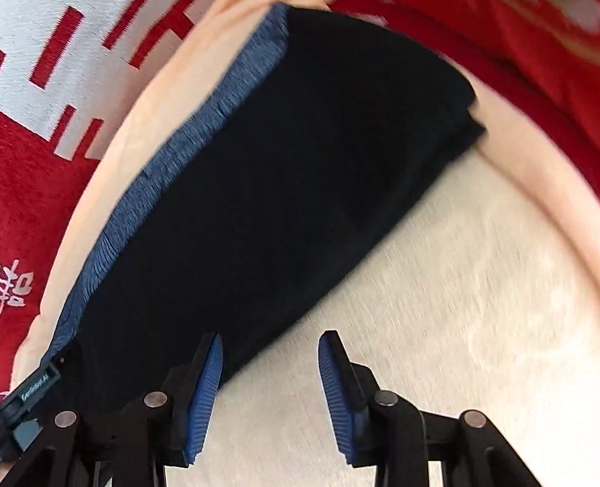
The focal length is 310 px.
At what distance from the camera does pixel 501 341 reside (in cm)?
10.0

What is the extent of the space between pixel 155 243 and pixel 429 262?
0.547 ft

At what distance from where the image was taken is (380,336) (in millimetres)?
124

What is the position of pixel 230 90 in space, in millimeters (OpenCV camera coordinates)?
(-41, -96, 173)

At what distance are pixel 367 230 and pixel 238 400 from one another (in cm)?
11.3

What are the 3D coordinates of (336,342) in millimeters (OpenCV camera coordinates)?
(13, 34, 105)

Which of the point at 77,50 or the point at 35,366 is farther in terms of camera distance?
the point at 35,366

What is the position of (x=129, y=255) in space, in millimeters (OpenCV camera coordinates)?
(-125, 8, 204)

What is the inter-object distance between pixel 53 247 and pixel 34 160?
5.57 inches

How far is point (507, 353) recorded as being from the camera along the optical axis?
98mm

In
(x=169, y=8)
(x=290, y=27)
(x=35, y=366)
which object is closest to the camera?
(x=290, y=27)

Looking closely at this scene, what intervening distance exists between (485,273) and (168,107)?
0.814ft

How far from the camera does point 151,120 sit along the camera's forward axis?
23.2cm

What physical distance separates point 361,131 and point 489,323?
0.099m

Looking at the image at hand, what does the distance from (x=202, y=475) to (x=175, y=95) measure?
289 millimetres

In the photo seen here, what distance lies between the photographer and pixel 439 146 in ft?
0.385

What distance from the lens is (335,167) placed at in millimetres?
141

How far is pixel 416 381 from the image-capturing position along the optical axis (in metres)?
0.113

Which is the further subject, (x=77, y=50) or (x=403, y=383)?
(x=77, y=50)

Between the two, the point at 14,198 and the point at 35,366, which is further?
the point at 35,366

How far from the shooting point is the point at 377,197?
12.9cm

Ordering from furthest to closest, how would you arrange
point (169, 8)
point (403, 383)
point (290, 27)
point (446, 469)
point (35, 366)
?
1. point (35, 366)
2. point (169, 8)
3. point (290, 27)
4. point (403, 383)
5. point (446, 469)

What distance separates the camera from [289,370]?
0.465 feet
